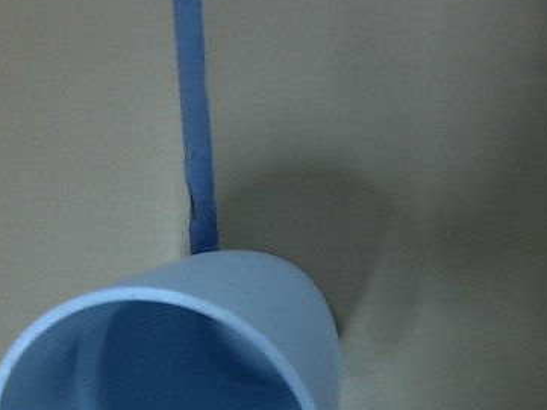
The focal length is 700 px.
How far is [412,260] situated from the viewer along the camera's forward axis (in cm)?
23.7

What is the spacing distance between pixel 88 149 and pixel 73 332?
0.308 ft

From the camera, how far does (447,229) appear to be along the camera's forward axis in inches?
9.16

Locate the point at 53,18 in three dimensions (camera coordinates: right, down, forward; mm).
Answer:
(-75, -63, 252)

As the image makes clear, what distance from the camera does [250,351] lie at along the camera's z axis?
245 millimetres

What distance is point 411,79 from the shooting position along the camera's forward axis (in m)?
0.23

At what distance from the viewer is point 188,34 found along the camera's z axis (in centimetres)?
24.3

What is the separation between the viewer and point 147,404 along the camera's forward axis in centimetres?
21.6

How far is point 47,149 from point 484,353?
0.17m

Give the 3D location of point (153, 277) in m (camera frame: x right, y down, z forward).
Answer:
(-0.028, 0.017, 0.168)

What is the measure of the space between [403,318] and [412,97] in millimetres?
75

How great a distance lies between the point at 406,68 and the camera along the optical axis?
0.23m

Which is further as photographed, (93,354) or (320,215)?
(320,215)

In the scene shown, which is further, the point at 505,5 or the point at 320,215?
the point at 320,215

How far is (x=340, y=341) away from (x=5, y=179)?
0.443ft

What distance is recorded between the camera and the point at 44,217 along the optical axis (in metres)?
0.26

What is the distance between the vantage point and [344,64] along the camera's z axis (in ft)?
0.76

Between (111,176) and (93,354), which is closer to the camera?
(93,354)

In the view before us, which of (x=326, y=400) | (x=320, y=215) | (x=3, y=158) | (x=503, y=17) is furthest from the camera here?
(x=3, y=158)

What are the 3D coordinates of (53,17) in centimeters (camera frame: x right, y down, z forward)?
(-7.5, -6.4, 25.2)

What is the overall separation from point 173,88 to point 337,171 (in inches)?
2.47

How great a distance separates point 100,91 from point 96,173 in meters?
0.03

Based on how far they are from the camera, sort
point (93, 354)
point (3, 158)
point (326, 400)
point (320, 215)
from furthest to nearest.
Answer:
point (3, 158) > point (320, 215) > point (93, 354) > point (326, 400)
